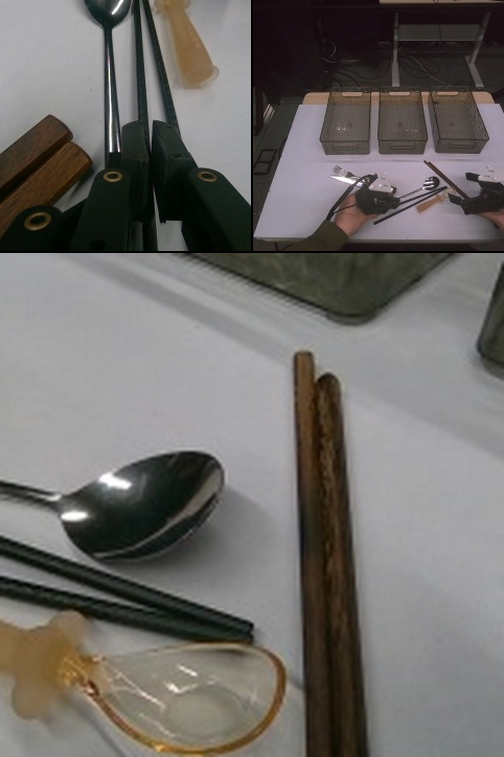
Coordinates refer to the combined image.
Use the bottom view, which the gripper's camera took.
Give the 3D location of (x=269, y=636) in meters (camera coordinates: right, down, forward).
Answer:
(0.004, 0.031, 0.150)

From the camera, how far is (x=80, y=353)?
225 millimetres

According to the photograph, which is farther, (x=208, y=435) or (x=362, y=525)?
(x=208, y=435)

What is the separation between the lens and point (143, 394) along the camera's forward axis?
8.18 inches

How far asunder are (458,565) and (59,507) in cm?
10.4

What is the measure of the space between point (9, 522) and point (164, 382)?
7.2 cm

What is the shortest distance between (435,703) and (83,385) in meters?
0.147

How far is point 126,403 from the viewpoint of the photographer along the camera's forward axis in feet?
0.675

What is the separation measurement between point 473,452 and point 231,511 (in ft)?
0.231

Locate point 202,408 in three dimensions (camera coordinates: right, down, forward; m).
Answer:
(-0.016, -0.031, 0.203)

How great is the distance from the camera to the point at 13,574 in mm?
161

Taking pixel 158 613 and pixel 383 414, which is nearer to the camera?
pixel 158 613

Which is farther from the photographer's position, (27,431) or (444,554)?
(27,431)

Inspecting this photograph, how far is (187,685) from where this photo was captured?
139mm

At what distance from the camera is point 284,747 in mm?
132

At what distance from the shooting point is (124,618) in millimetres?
151

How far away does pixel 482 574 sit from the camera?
0.528 ft
